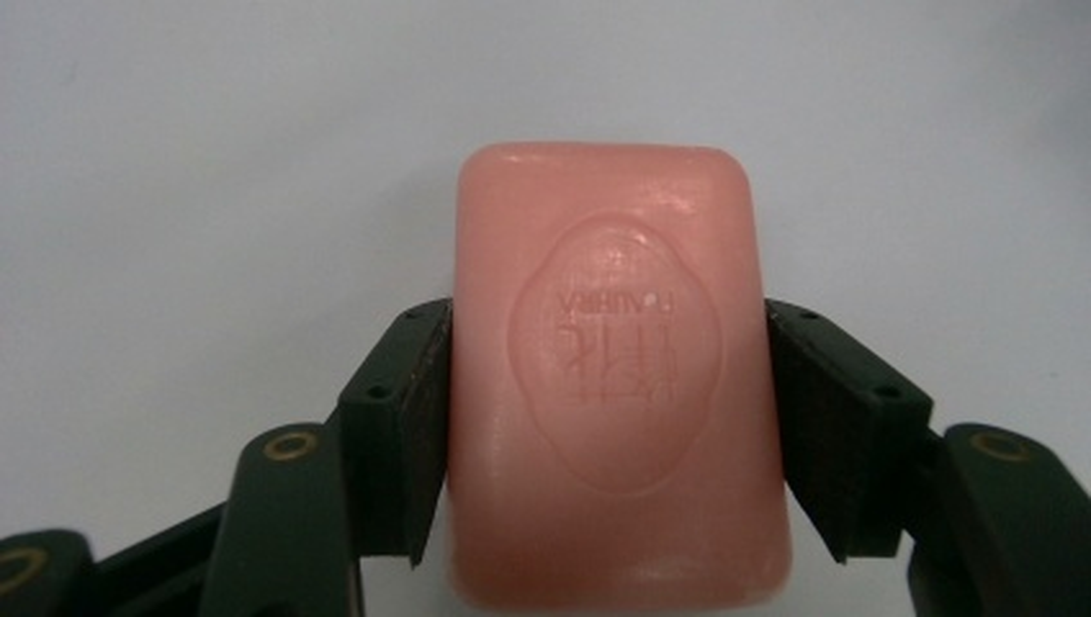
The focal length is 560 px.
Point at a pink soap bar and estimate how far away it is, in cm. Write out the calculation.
Position in the image: (616, 482)
Opposite edges: (454, 376), (770, 376)
Apparent size = 770 - 454 = 316 px
True size ≈ 4.9 cm
Depth = focal length * true size / apparent size = 560 * 4.9 / 316 = 8.7 cm
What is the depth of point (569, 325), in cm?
8.4
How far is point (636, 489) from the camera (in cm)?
8.0
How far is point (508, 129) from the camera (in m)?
0.142
